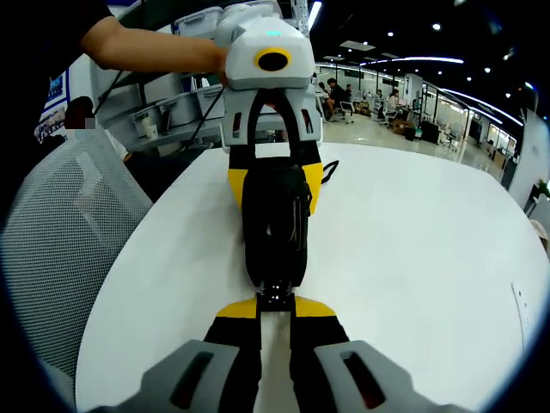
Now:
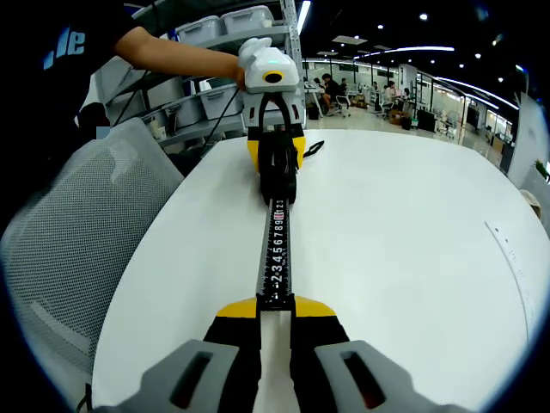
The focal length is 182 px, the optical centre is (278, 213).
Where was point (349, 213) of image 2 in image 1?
[376, 305]
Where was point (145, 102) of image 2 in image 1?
[141, 97]
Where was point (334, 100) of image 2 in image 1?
[338, 105]
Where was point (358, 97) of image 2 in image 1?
[362, 104]
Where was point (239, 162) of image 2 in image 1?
[222, 187]
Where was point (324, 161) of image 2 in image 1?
[339, 196]
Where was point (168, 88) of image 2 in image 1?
[167, 83]
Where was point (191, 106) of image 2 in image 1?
[186, 103]
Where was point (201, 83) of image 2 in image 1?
[203, 79]
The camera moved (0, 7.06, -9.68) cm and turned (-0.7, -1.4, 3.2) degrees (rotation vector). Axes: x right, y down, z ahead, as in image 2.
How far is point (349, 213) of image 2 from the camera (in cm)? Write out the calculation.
Same point in image 1: (376, 305)
Lens distortion: too large to triangulate
Depth by eye ~ 21.9 cm
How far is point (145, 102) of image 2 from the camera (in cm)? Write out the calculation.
Same point in image 1: (141, 97)
Lens distortion: too large to triangulate
Depth by eye ~ 120.2 cm
